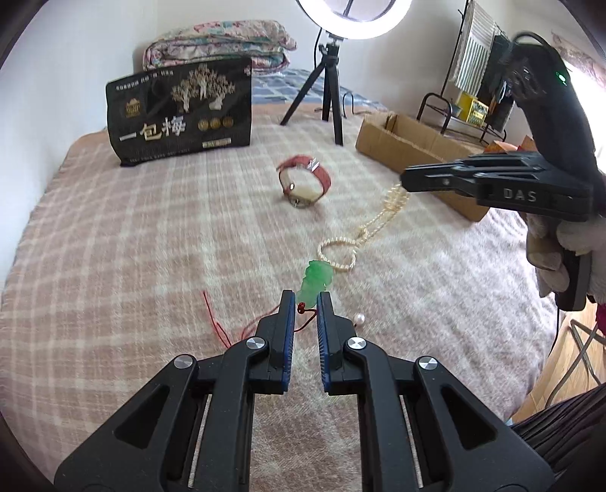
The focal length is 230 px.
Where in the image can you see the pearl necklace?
(363, 234)

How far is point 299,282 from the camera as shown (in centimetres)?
20.2

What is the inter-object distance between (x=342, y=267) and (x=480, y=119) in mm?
2612

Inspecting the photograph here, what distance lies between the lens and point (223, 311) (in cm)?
17.3

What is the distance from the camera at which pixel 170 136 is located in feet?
0.97

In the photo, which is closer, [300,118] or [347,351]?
[347,351]

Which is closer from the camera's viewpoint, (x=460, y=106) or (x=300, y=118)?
(x=300, y=118)

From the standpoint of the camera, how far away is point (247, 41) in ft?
2.57

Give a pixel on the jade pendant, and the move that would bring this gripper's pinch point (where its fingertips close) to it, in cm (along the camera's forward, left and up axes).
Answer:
(314, 283), offset (-0.1, -0.7, 0.9)

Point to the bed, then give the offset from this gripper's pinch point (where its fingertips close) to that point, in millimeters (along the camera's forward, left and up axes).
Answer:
[132, 234], offset (74, 186, 39)

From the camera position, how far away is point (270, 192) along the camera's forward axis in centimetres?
28.1

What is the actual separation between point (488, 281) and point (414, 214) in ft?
0.46

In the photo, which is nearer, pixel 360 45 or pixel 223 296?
pixel 223 296

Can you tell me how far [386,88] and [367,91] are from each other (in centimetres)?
20.9

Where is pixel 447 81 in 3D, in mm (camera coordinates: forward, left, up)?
(1342, -1199, 1316)

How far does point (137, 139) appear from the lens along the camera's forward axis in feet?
0.89

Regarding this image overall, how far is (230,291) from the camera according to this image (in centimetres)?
18.6

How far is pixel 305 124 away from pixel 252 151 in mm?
175

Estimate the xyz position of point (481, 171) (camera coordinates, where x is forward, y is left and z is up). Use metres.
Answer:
(0.118, -0.119, 0.045)

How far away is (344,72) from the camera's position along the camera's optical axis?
1503 mm
